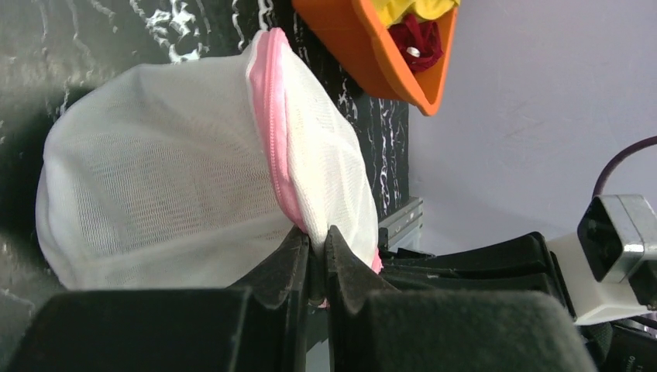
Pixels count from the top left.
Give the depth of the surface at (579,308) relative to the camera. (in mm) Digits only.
202
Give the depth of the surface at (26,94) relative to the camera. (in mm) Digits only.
198
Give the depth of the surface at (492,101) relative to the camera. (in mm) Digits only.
626
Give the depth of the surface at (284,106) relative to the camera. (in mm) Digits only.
112
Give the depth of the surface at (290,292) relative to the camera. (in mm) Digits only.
72
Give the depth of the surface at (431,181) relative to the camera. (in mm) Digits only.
730
